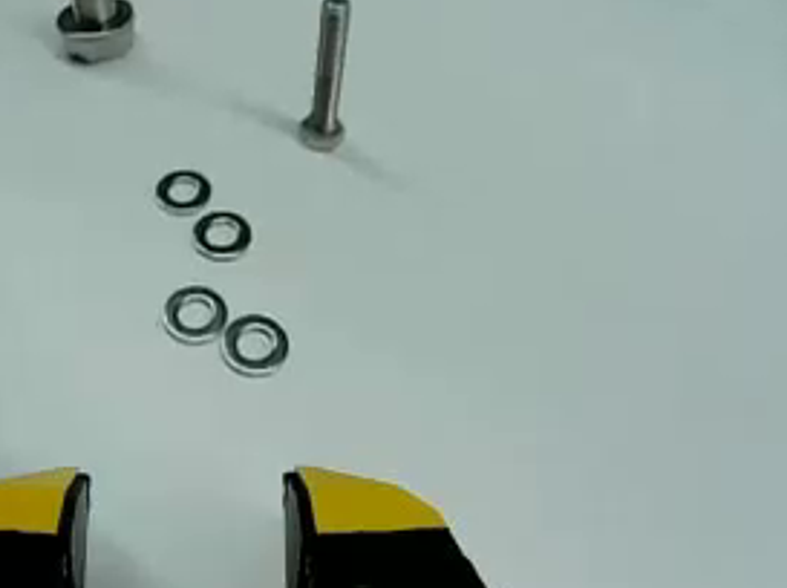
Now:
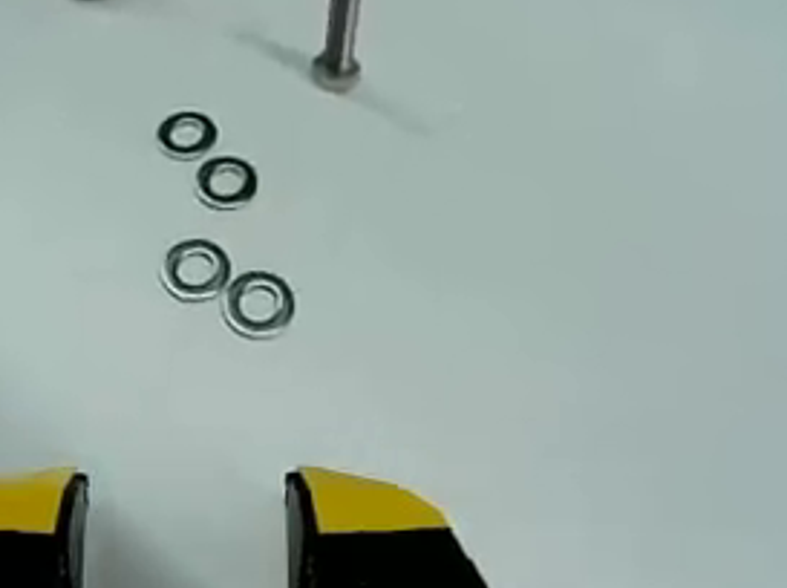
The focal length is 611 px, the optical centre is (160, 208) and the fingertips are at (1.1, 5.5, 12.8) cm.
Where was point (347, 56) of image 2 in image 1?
[332, 118]
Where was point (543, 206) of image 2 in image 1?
[520, 248]
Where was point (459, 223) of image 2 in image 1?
[441, 267]
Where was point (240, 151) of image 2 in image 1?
[234, 206]
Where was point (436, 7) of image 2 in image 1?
[416, 69]
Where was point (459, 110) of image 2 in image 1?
[439, 165]
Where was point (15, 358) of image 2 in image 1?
[19, 394]
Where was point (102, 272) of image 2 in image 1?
[101, 319]
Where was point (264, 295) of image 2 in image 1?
[260, 336]
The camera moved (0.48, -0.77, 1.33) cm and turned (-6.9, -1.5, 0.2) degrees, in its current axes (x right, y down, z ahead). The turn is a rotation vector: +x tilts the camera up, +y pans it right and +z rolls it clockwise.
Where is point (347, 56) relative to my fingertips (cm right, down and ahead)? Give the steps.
In image 1: (332, 118)
Lens distortion: too large to triangulate
Depth by eye: about 20.0 cm
Right of the camera: about 6.5 cm
Down from the camera: about -5.3 cm
Offset = (right, down, depth) - fingertips = (6.5, -5.3, 20.0) - (1.1, 5.5, 12.8) = (5.4, -10.8, 7.2) cm
Between the fingers? no
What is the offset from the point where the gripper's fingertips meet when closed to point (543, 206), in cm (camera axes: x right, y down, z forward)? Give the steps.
In image 1: (520, 248)
Lens distortion: too large to triangulate
Depth by eye: about 17.1 cm
Right of the camera: about 12.5 cm
Down from the camera: about -0.1 cm
Offset = (right, down, depth) - fingertips = (12.5, -0.1, 17.1) - (1.1, 5.5, 12.8) = (11.4, -5.6, 4.3) cm
Between the fingers? no
